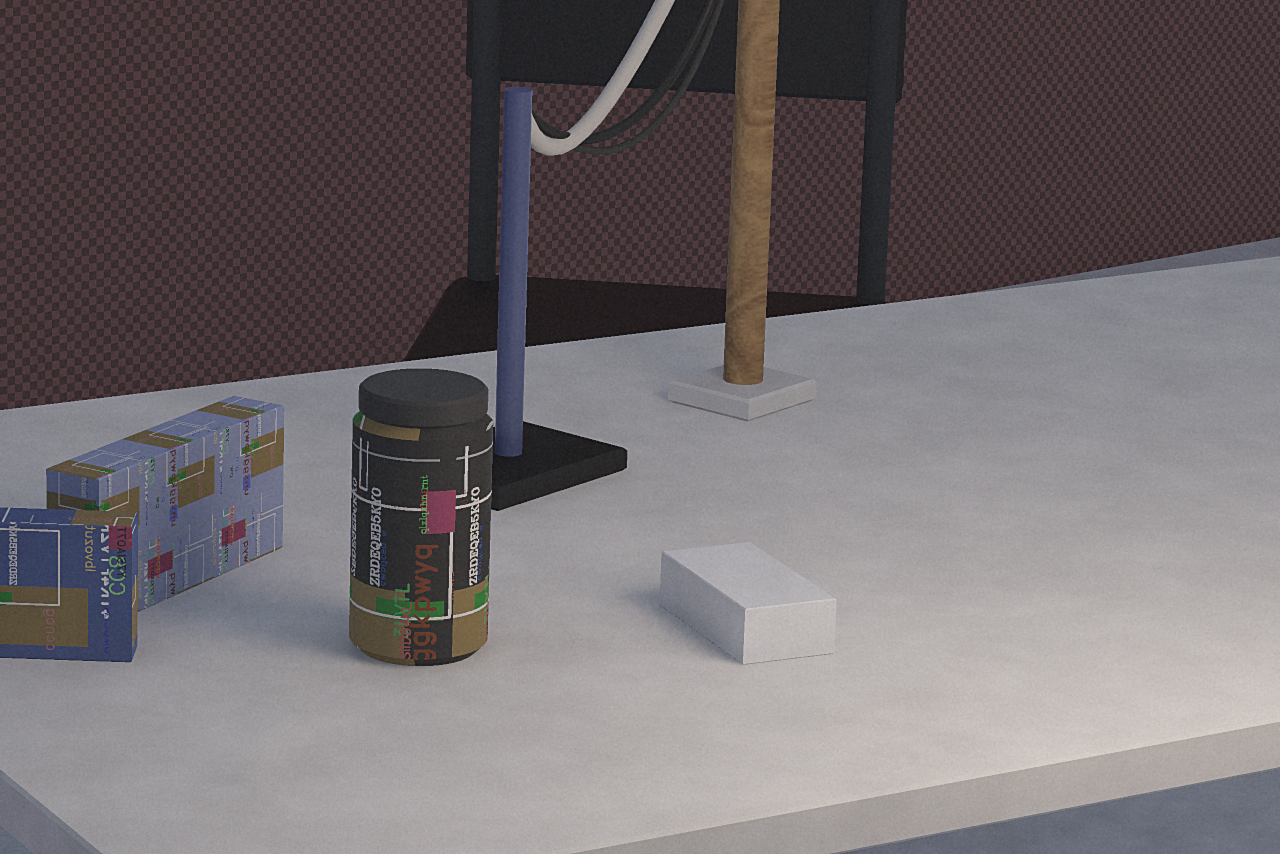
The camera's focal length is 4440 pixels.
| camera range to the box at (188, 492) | 2.5 meters. |
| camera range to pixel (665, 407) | 2.9 meters. |
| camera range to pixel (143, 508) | 2.4 meters. |
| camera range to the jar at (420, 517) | 2.4 meters. |
